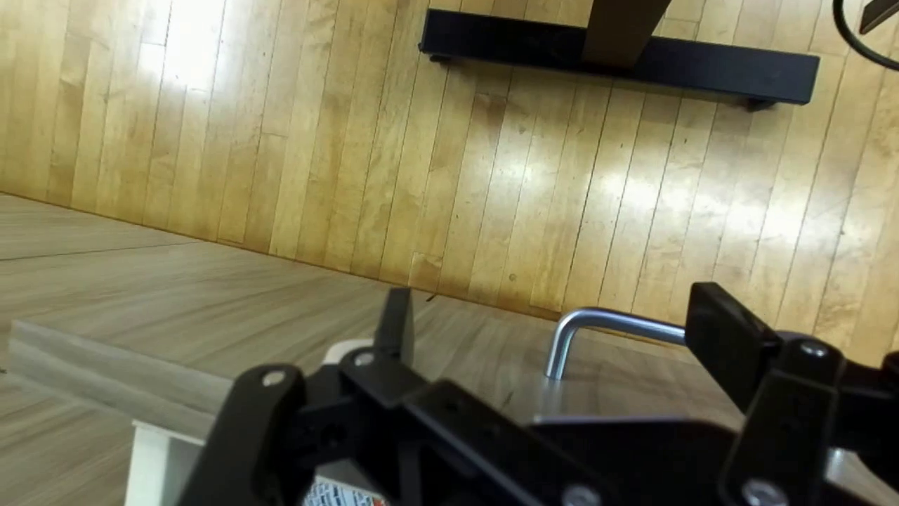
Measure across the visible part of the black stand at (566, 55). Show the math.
Real size ≈ 61.5 cm
Opposite edges: (422, 38), (813, 86)
Size in the image = √((813 − 422)² + (86 − 38)²) = 394 px
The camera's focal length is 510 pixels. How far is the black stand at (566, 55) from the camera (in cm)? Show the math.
Depth = focal length × real size / size in the image = 510 × 61.5 / 394 = 79.6 cm
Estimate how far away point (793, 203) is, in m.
0.85
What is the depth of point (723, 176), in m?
0.86
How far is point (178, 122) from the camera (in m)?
1.03
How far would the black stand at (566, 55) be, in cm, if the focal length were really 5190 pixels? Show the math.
Depth = focal length × real size / size in the image = 5190 × 61.5 / 394 = 810.1 cm
